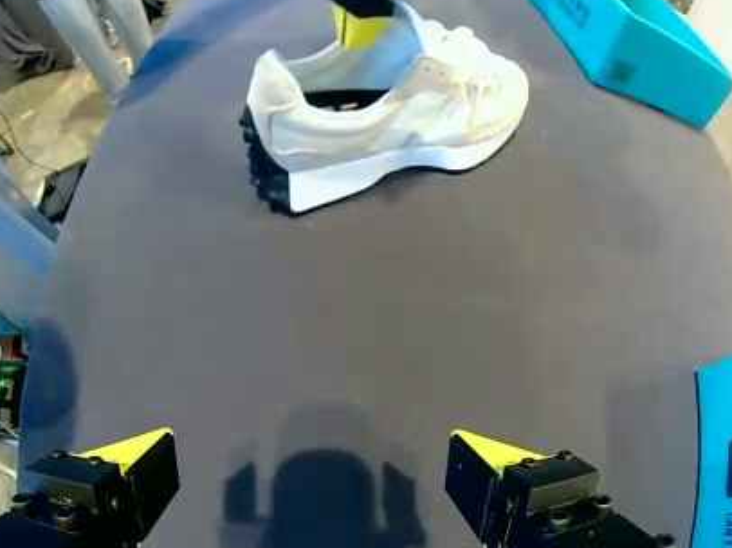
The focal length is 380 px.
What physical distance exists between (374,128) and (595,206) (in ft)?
0.811

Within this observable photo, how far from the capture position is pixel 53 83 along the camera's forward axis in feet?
5.097

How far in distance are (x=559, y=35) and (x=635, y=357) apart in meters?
0.528

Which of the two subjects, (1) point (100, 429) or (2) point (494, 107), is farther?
(2) point (494, 107)

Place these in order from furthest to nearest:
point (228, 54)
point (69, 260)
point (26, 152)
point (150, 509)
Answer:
point (26, 152)
point (228, 54)
point (69, 260)
point (150, 509)

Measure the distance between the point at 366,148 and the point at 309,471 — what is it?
0.231 metres

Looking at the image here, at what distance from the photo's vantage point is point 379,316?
0.274 m

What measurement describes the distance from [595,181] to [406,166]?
21.7 centimetres

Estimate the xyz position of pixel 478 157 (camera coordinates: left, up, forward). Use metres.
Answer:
(-0.106, 0.108, 0.330)

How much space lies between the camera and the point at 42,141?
1.342 m

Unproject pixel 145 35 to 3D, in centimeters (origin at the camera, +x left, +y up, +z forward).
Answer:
(92.6, 109.9, 123.0)

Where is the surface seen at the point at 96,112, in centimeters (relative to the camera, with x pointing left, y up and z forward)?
(129.0, 84.0, 140.3)

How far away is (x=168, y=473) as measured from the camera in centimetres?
9.1

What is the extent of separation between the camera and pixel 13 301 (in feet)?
1.556

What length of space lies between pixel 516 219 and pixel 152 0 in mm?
2649

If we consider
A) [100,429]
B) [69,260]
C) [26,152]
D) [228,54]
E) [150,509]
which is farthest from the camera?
[26,152]

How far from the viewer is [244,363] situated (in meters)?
0.252

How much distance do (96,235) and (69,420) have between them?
172 mm

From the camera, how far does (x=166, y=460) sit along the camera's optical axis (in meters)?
0.091

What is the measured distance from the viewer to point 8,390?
580mm

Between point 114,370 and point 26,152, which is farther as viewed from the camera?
point 26,152

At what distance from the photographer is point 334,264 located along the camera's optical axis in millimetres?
288

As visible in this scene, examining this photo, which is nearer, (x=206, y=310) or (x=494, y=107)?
(x=206, y=310)
